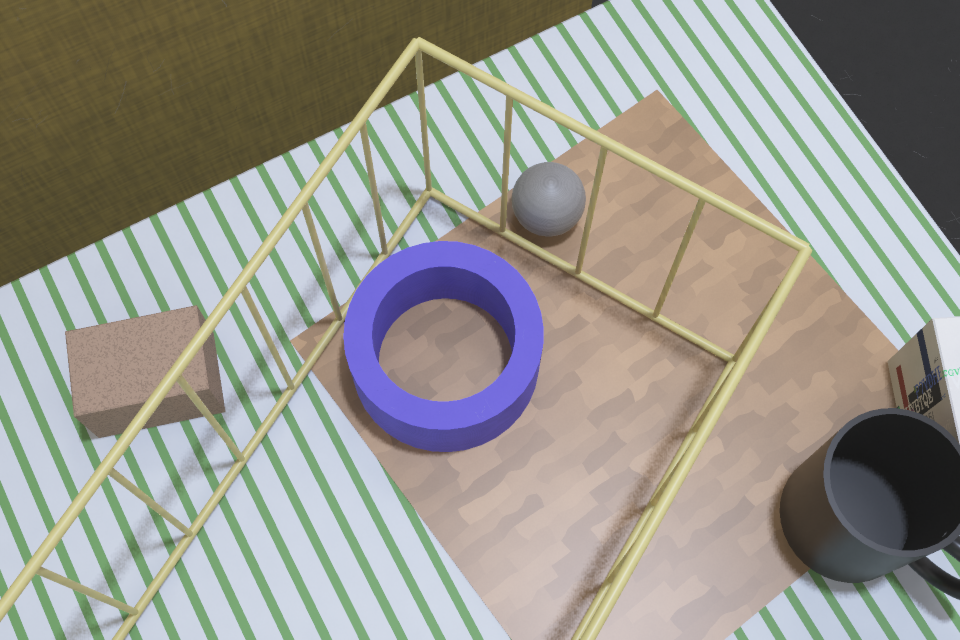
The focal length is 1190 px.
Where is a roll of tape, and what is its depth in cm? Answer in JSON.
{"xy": [425, 284], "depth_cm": 66.5}
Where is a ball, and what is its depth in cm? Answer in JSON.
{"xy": [548, 199], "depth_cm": 66.7}
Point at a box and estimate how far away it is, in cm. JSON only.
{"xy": [135, 369], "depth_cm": 62.7}
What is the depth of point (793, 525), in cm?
62.4
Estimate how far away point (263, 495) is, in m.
0.651
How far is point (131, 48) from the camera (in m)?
0.802
